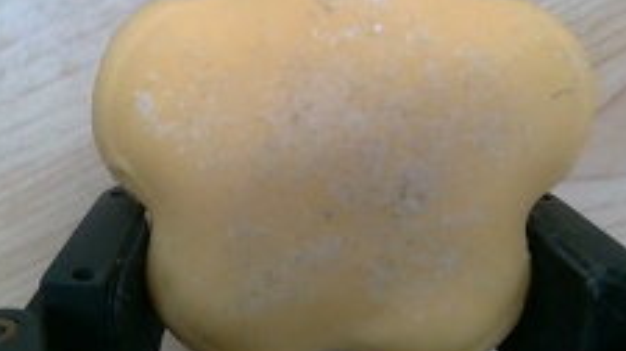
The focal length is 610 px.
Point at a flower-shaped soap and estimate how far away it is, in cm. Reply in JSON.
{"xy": [346, 104], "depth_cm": 7.2}
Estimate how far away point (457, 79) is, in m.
0.073
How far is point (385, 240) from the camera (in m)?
0.076
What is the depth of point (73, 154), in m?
0.124
